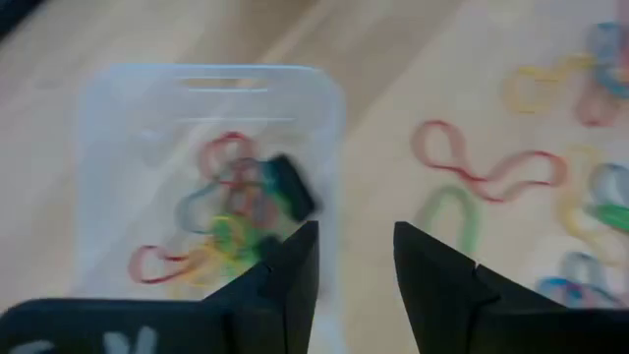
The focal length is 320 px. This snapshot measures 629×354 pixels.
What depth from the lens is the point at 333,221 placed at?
0.256 m

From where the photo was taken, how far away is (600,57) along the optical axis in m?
0.292

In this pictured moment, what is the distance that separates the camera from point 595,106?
0.947ft

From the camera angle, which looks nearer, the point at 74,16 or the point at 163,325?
the point at 163,325

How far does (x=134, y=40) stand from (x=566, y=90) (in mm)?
372

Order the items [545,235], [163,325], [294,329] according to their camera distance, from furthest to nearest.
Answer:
[545,235] → [294,329] → [163,325]

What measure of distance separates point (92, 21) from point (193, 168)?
0.136 metres

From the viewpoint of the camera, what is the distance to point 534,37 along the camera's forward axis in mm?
285

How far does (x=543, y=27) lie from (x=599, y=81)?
0.236 feet

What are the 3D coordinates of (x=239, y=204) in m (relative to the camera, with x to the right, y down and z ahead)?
(-0.060, 0.018, 0.245)

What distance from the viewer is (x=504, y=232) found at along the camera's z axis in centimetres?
27.2

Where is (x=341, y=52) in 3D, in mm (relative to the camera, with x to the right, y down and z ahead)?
(20, -106, 264)

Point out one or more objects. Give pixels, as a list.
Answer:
- small shallow clear-plastic bin [129, 138]

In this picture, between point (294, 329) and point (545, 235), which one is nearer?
point (294, 329)

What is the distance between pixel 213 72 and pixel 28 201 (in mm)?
165

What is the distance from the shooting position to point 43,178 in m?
0.232

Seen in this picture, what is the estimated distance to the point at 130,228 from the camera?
23.7 cm

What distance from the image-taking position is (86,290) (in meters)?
0.232
